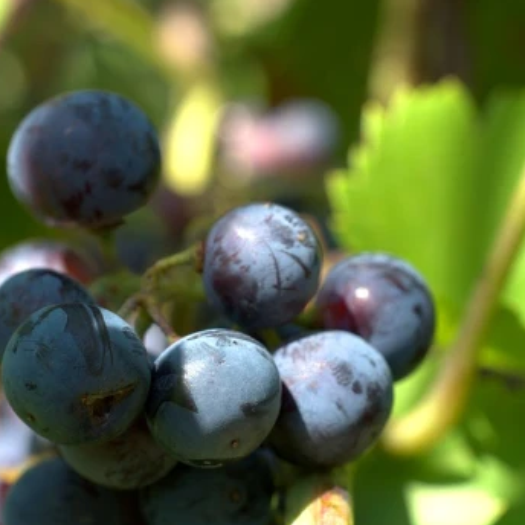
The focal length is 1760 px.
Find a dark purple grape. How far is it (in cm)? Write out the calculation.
Position in the image: (84, 159)
Opposite edges: (8, 173), (157, 147)
Size in pixels = sqrt((157 - 8)^2 + (173 - 147)^2) = 151 px
Real size: about 1.4 cm
Depth = focal length * real size / size in pixels = 1760 * 1.4 / 151 = 16.3 cm
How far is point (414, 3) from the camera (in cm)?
23.7
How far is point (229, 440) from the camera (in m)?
0.15
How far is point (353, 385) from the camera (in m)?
0.15
